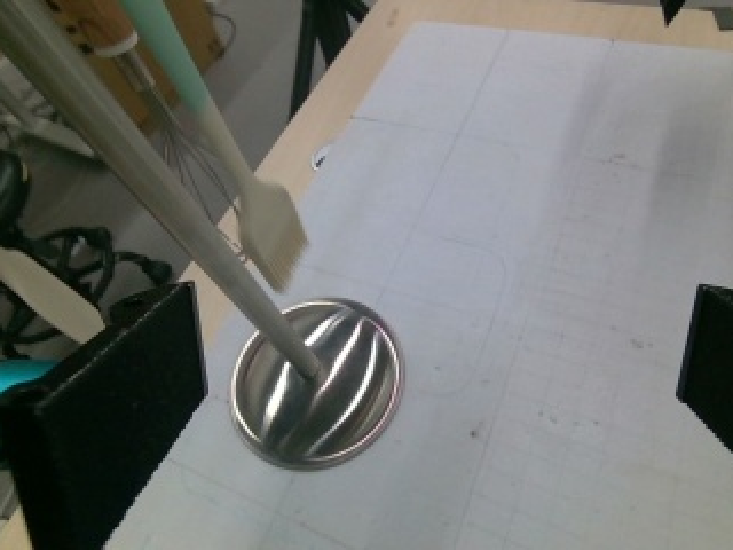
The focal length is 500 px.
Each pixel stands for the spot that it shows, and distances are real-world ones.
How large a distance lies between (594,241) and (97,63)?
1514mm

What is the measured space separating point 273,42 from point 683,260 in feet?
5.824

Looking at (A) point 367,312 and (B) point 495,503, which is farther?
(A) point 367,312

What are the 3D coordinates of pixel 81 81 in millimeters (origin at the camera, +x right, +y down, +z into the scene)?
(-96, -65, 172)

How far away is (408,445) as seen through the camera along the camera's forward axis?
1.218 feet

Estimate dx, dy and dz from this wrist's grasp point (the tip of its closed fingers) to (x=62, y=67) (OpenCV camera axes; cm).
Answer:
(-11.4, -7.5, 5.3)

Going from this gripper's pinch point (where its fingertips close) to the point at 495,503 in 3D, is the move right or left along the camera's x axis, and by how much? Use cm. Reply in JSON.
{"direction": "right", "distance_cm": 7.4}

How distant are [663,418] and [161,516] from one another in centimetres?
37.7

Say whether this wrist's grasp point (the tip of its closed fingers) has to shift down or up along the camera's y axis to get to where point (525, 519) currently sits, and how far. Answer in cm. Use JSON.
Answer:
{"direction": "down", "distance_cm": 15.8}

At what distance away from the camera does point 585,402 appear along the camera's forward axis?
0.362 metres

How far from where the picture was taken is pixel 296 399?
0.398 metres

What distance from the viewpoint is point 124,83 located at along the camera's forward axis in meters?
1.535

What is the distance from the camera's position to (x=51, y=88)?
16.9cm

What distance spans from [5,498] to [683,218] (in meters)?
1.339

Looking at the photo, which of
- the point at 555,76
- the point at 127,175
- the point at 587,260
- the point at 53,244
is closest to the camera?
the point at 127,175

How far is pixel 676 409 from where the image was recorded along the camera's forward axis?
13.62 inches

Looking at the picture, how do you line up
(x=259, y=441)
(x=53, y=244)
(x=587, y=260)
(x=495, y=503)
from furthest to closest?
(x=53, y=244)
(x=587, y=260)
(x=259, y=441)
(x=495, y=503)

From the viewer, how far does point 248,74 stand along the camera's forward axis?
1.761 m

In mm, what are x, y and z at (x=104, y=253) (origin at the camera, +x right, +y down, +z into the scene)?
(-640, -53, 1249)

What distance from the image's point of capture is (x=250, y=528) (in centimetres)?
36.3

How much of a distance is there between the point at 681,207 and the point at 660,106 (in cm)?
13.4

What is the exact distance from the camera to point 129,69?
0.231 metres

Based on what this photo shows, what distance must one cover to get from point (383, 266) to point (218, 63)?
1665 mm

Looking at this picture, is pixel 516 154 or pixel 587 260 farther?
pixel 516 154

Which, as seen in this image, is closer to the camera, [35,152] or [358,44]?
[358,44]

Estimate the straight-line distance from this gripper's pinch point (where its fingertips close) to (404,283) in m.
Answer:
0.336

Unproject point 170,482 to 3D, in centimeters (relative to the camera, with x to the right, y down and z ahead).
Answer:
(-15.2, 16.1, 39.4)
